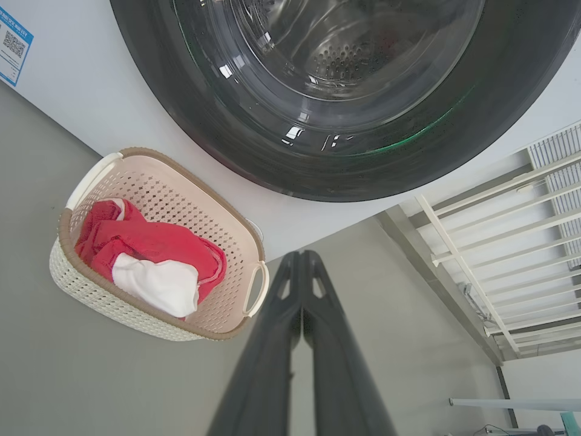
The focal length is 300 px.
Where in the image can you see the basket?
[114, 300]

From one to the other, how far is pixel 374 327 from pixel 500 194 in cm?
98.0

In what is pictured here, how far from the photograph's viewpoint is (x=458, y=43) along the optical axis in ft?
1.043

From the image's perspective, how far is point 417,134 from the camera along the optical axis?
0.363 m

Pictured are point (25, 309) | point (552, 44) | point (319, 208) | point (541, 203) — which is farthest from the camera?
point (541, 203)

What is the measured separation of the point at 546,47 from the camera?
265 millimetres

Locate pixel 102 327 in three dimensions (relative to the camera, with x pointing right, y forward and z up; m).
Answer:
(-0.263, 0.424, -0.155)

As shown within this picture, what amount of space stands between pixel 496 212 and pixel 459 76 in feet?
4.908

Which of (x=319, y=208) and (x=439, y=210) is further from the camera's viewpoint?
(x=439, y=210)

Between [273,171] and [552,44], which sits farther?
[273,171]

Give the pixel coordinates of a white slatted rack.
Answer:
(549, 224)

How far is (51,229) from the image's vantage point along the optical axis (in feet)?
1.399

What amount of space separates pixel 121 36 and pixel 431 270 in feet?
5.850

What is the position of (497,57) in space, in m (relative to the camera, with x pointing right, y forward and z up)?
(0.214, 0.289, 0.165)

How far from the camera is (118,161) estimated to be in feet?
1.350

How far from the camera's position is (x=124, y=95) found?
0.422m

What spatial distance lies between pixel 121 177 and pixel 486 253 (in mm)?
1854

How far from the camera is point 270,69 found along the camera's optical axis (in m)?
0.398

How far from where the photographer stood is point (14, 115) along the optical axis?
17.65 inches
